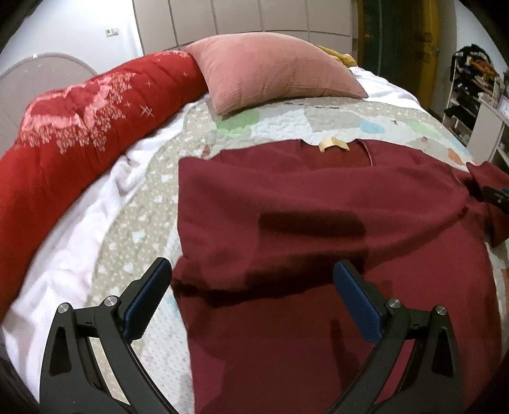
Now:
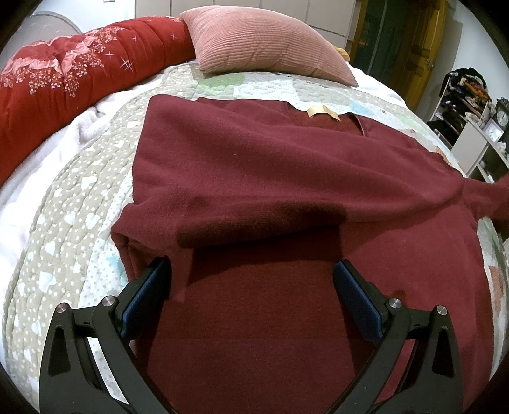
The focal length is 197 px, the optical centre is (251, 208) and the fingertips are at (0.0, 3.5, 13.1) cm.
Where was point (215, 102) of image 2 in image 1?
[236, 153]
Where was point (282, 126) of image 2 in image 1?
[296, 175]
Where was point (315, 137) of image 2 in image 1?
[324, 185]
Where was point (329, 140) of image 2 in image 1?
[337, 186]
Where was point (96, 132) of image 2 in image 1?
[133, 184]
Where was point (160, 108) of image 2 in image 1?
[190, 174]
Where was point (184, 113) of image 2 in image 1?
[211, 179]
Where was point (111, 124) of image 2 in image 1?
[146, 179]
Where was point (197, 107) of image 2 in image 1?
[221, 169]
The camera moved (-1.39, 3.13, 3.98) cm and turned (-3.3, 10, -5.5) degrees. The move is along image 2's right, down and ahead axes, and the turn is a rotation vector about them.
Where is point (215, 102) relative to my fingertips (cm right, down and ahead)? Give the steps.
In image 1: (236, 153)
Lens distortion: too large to triangulate
Depth by eye ≈ 20.3 cm
Right of the camera ≈ -4.2 cm
Down from the camera ≈ -12.3 cm
From the fingertips = (right, down, depth) - fingertips = (-4.2, -12.3, 20.3) - (0.0, 3.5, 13.1) = (-4.2, -15.8, 7.2) cm
Between the fingers? no
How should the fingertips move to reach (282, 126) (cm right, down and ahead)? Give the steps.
In image 1: (296, 175)
Lens distortion: too large to triangulate
Depth by eye ≈ 16.8 cm
Right of the camera ≈ 2.8 cm
Down from the camera ≈ -7.5 cm
From the fingertips = (right, down, depth) - fingertips = (2.8, -7.5, 16.8) - (0.0, 3.5, 13.1) = (2.8, -11.0, 3.7) cm
Between the fingers? no
